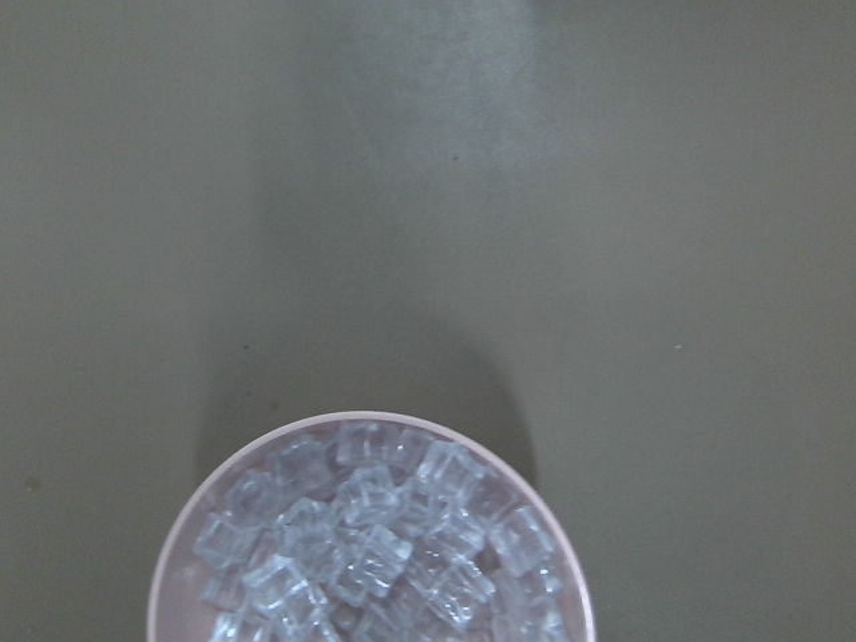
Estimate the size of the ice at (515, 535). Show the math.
True size ≈ 2.5 cm
Edge pixels: (504, 518), (535, 563)
Apparent size = √((535 - 504)² + (563 - 518)²) = 55 px
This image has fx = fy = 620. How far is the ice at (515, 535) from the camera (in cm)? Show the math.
Depth = focal length × true size / apparent size = 620 × 2.5 / 55 = 28.2 cm
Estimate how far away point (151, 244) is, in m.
0.386
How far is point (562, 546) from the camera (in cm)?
28.4
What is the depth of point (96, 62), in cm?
39.4
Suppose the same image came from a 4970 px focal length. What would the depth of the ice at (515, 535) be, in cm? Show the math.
Depth = focal length × true size / apparent size = 4970 × 2.5 / 55 = 225.9 cm
